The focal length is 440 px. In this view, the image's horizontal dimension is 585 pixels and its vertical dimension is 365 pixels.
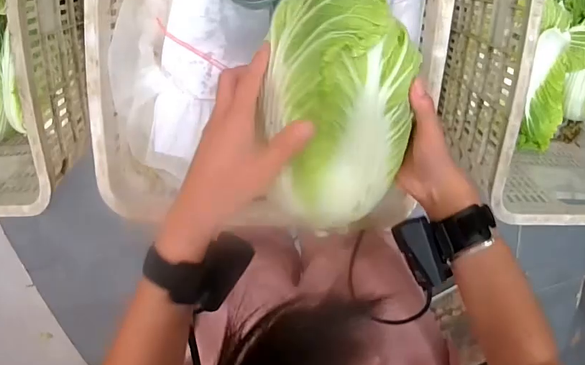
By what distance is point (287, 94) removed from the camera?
35.3 cm

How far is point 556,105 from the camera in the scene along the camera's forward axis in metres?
0.808

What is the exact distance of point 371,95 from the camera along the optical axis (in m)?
0.341

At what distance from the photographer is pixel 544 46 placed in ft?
2.482

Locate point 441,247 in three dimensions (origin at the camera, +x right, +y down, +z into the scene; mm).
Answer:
(142, 63, 405)

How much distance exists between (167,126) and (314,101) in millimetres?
265

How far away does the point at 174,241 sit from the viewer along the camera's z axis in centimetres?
32.0

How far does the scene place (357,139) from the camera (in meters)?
0.357

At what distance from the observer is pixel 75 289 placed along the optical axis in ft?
5.443

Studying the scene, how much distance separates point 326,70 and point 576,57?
0.722 meters

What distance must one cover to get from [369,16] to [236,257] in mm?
226

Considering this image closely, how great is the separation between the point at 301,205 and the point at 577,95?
0.736 metres

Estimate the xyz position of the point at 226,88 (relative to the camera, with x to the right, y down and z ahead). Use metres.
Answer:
(-0.056, -0.079, 0.364)

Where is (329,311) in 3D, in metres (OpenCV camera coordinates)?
(0.018, 0.066, 0.219)

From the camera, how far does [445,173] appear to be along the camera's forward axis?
39.8cm

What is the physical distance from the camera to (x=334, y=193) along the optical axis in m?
0.381
